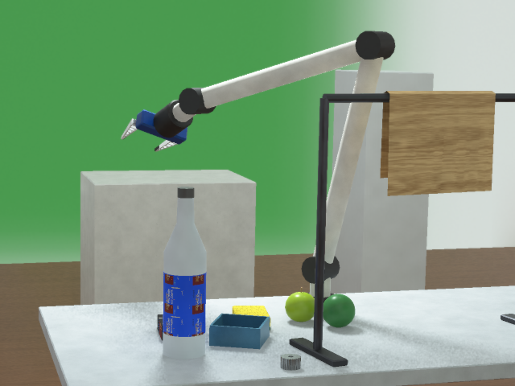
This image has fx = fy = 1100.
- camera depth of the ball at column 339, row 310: 2.15 m.
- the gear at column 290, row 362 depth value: 1.89 m.
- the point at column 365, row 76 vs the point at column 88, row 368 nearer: The point at column 88, row 368.
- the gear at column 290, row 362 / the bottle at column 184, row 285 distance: 0.23 m.
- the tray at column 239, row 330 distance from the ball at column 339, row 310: 0.24 m.
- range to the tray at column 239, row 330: 2.02 m.
